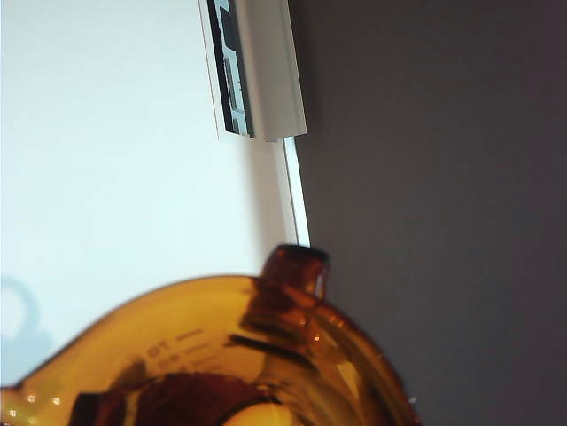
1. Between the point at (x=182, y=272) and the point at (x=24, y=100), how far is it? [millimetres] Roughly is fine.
169
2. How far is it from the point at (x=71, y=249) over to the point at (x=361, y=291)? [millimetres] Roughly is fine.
337
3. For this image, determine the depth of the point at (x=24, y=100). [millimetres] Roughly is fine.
241
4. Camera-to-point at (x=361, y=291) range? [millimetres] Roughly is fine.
494
